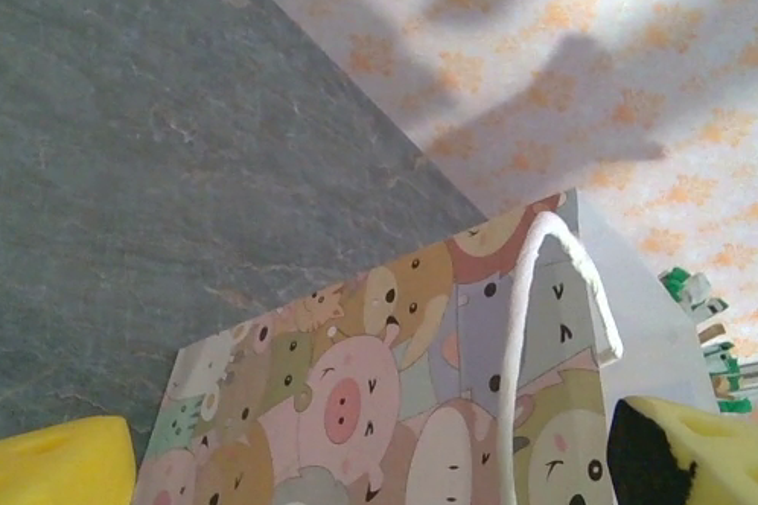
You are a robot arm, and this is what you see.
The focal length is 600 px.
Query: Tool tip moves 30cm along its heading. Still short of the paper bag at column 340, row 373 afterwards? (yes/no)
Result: no
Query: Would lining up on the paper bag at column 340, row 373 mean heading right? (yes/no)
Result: no
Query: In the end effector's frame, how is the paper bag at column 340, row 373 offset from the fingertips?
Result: left: 1.2cm / down: 10.5cm / forward: 13.2cm
